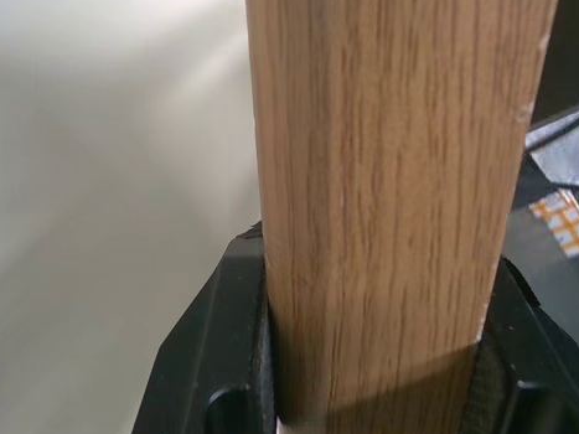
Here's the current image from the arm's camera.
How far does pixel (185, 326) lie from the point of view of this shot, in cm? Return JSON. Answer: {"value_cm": 6.8}
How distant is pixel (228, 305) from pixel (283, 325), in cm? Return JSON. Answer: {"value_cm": 0.8}
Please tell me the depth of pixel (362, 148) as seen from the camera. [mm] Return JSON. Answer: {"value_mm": 56}
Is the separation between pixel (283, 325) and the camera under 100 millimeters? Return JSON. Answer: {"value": true}
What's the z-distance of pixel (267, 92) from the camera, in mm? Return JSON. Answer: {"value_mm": 60}
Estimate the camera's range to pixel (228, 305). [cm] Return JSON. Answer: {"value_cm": 7.0}
